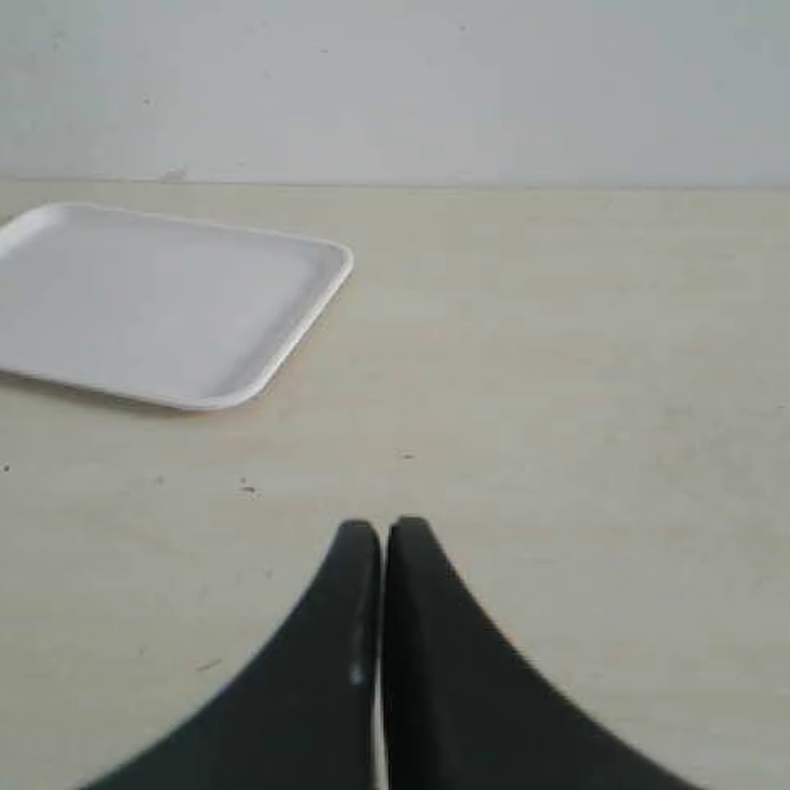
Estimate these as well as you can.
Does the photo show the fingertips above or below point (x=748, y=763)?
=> The fingertips appear above point (x=748, y=763) in the photo.
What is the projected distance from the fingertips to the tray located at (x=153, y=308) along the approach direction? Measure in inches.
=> Roughly 15.5in ahead of the tips.
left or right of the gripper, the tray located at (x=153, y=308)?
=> Left, judging by the image.
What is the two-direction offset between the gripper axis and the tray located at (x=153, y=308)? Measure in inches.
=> Move the gripper 5.7in left and 3.0in down.
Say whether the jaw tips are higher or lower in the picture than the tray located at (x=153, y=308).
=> In the picture, the jaw tips appear lower than the tray located at (x=153, y=308).
